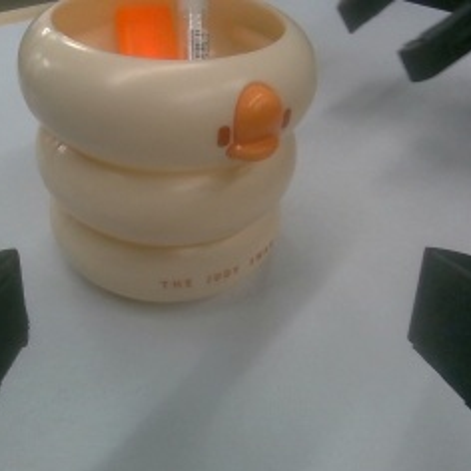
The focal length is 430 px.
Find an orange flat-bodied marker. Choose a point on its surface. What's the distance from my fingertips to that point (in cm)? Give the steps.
Where the fingertips would meet: pixel (213, 268), depth ≈ 11.4 cm
Orange flat-bodied marker: pixel (144, 24), depth ≈ 16.8 cm
Ahead = object depth - fingertip depth = 16.8 - 11.4 = 5.4 cm
Right of the fingertips ≈ -2.2 cm
Down from the fingertips ≈ -9.1 cm
Straight-line distance = √(ahead² + right² + down²) = √(5.4² + (-2.2)² + (-9.1)²) = 10.8 cm
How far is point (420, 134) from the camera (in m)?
0.287
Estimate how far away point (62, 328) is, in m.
0.172
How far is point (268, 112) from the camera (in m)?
0.116
